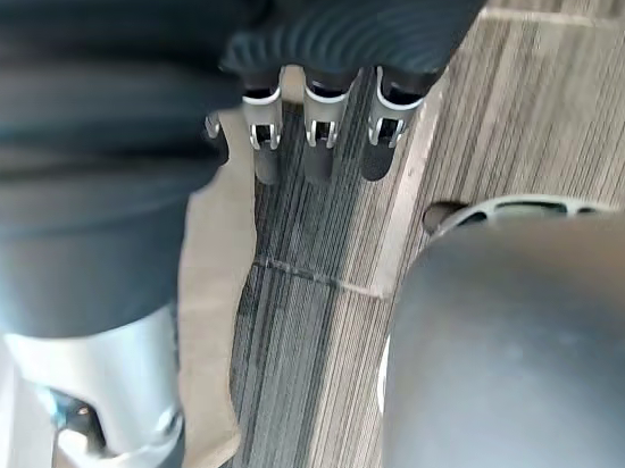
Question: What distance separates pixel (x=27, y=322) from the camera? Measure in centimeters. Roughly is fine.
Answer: 7 cm

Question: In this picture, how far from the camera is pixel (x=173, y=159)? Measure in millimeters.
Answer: 62 mm

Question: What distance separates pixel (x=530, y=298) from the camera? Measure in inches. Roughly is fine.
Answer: 5 in

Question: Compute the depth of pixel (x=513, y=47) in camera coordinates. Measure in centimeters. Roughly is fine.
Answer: 57 cm

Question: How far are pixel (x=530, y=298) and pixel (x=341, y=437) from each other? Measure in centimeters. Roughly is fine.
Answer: 68 cm

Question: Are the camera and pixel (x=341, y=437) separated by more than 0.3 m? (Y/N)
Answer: Y

